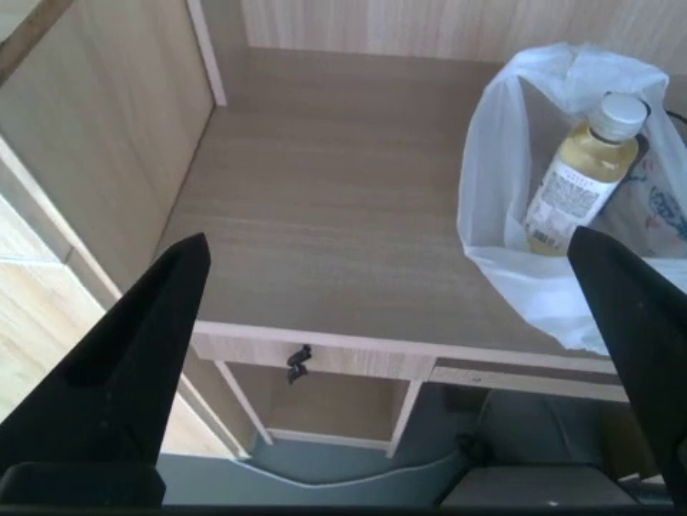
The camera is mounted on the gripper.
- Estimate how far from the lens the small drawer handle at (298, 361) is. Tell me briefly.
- Estimated at 49.0 cm.
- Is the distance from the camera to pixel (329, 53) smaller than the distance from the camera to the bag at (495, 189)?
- no
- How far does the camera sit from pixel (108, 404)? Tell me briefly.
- It's roughly 8.1 cm from the lens.
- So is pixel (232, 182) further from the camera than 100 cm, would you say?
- no
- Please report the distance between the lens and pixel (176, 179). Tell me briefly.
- Somewhere near 53.9 cm.
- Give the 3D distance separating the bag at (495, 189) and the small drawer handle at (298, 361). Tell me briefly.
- It comes to 26.7 cm.
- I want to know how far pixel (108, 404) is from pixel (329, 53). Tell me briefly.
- I'd say 70.3 cm.
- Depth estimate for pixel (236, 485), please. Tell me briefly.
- About 98.8 cm from the camera.
